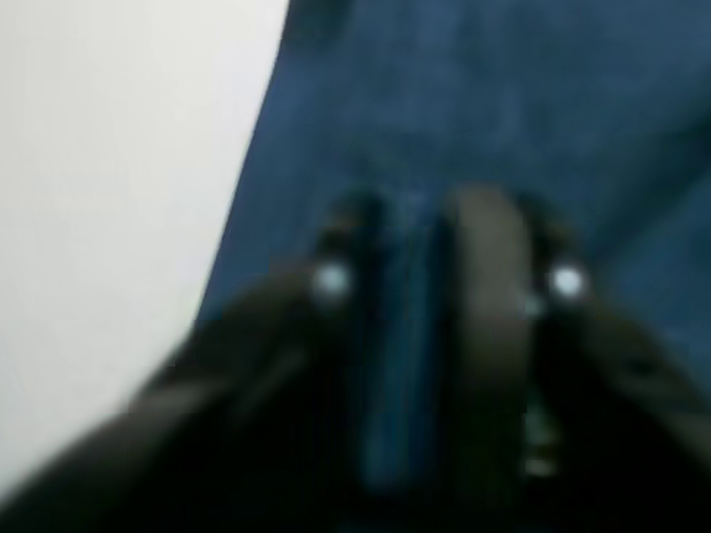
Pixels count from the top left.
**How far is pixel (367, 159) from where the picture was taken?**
About 15.6 cm.

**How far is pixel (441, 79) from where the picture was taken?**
About 15.8 cm.

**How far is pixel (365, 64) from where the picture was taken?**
About 16.1 cm.

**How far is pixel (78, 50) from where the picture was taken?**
About 19.6 cm.

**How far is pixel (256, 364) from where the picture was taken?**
About 8.8 cm.

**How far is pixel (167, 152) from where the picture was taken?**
About 18.3 cm.

